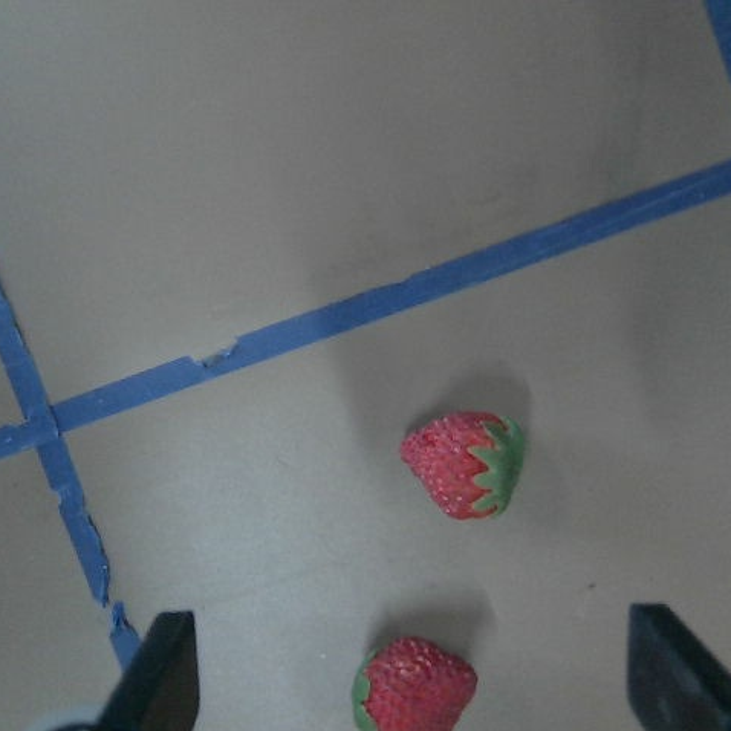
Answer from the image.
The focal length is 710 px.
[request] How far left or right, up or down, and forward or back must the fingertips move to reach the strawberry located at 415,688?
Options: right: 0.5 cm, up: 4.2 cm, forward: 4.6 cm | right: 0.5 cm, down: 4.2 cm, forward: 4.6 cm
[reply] right: 0.5 cm, down: 4.2 cm, forward: 4.6 cm
